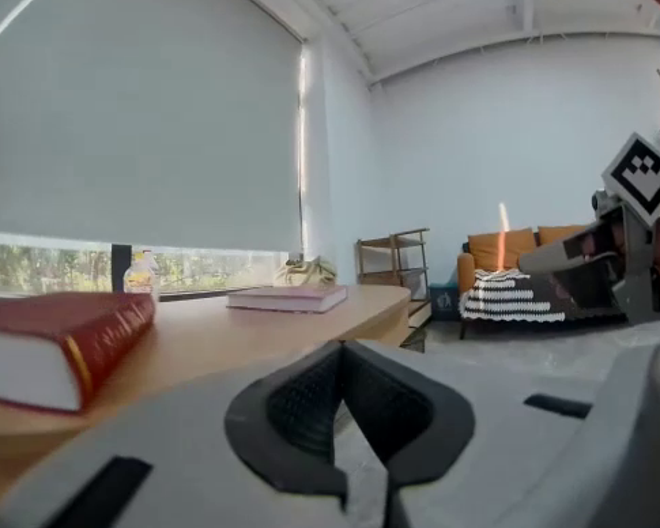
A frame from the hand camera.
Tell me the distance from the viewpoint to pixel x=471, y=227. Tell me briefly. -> The camera sees pixel x=471, y=227 at a depth of 1.575m.
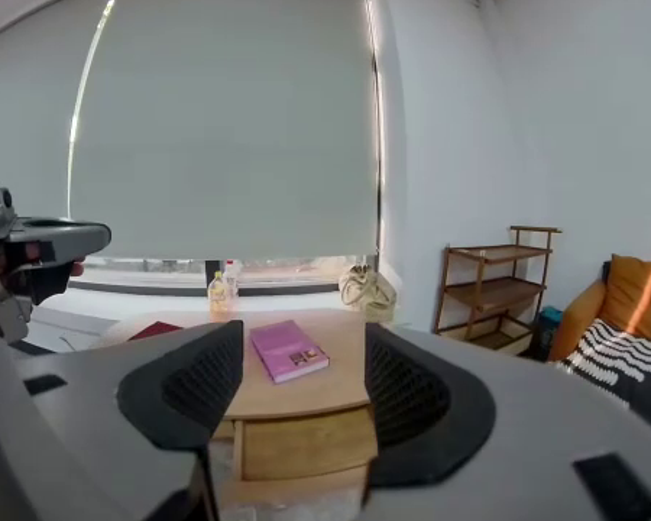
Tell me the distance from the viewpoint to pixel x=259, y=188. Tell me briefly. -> The camera sees pixel x=259, y=188 at a depth of 0.981m.
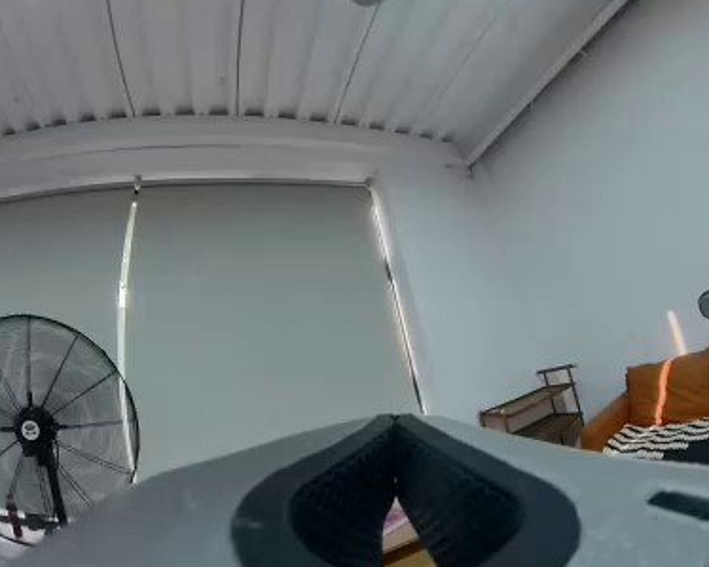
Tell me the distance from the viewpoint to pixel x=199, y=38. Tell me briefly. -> The camera sees pixel x=199, y=38 at a depth of 1.231m.
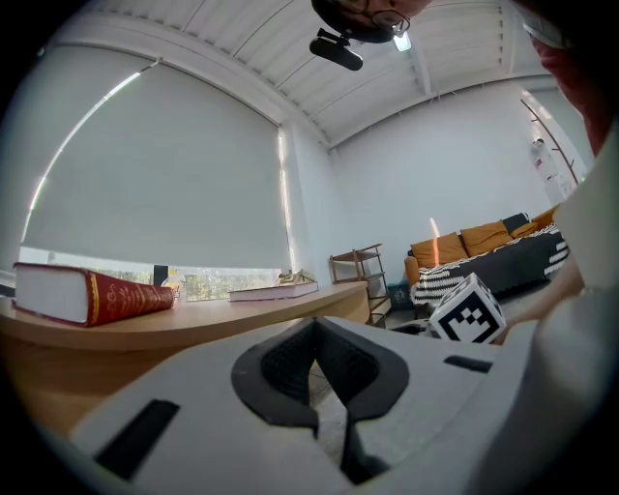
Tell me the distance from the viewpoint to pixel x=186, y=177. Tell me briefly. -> The camera sees pixel x=186, y=177 at a depth of 0.692m.
